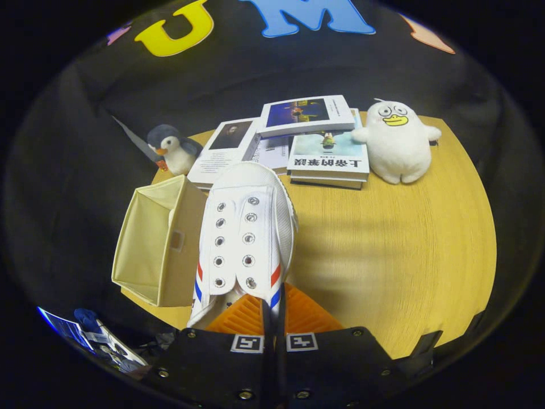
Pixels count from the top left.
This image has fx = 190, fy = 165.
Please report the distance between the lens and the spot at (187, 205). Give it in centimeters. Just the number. 32.0
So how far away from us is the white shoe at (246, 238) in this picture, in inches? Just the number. 5.2
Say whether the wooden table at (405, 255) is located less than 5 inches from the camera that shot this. nope
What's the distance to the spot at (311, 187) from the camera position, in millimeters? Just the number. 416
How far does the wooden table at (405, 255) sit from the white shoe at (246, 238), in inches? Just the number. 12.4
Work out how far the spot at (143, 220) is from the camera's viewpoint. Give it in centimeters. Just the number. 39.5
